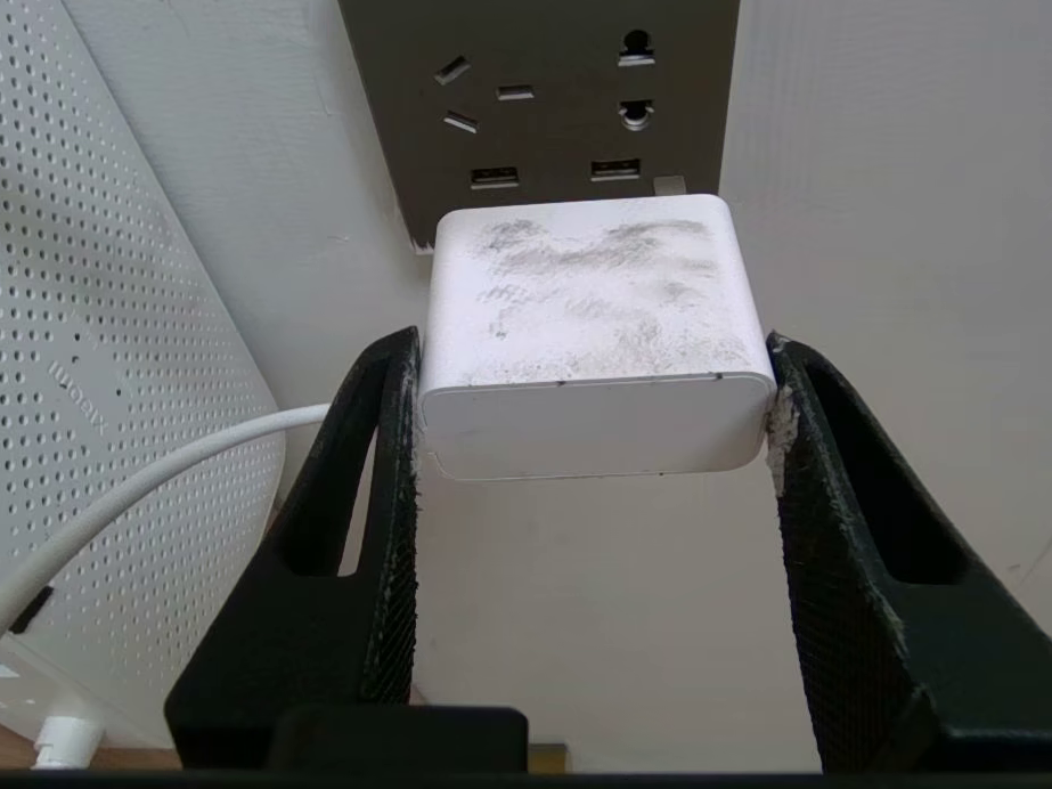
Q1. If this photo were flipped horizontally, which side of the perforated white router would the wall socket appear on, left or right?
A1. Left.

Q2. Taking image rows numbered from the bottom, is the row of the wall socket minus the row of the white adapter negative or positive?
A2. Positive.

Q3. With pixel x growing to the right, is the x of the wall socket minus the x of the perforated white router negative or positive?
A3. Positive.

